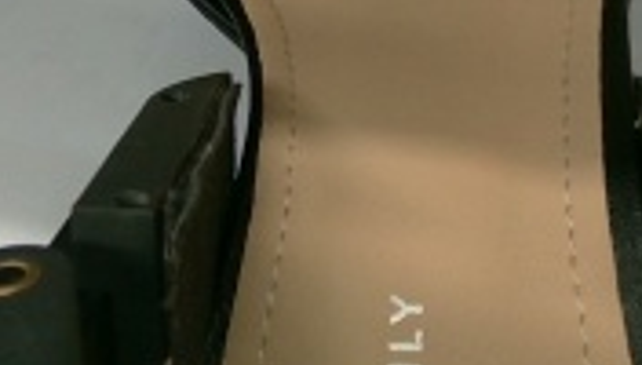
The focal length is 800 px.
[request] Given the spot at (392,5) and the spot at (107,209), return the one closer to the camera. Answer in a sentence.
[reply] Between the spot at (392,5) and the spot at (107,209), the lens is nearest to the spot at (107,209).
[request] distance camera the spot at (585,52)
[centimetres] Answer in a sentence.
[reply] The camera sees the spot at (585,52) at a depth of 9.0 centimetres.
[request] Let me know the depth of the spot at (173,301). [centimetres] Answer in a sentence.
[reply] The z-distance from the camera to the spot at (173,301) is 7.4 centimetres.
